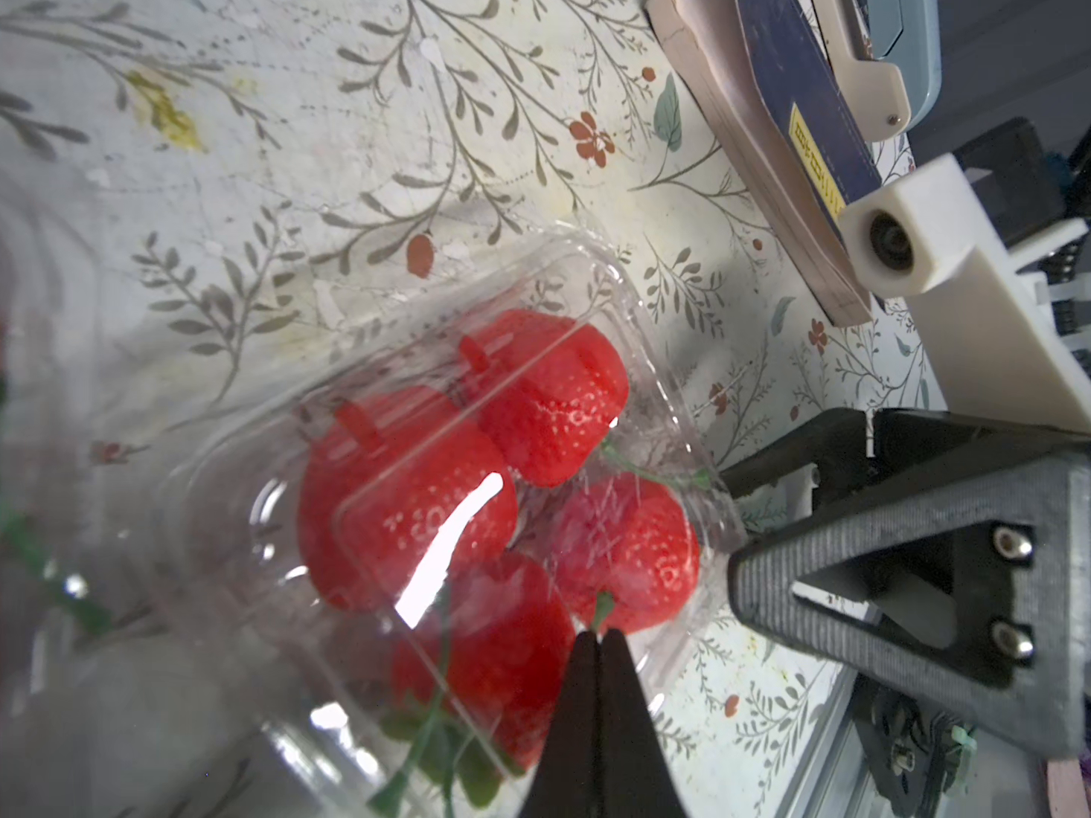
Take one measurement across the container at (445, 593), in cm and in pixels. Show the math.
Real span ≈ 14.3 cm
Edge pixels: (246, 707), (682, 404)
Span in the image = √((682 − 246)² + (707 − 404)²) = 531 px
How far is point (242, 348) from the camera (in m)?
0.102
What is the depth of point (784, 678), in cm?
21.1
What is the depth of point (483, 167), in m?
0.145
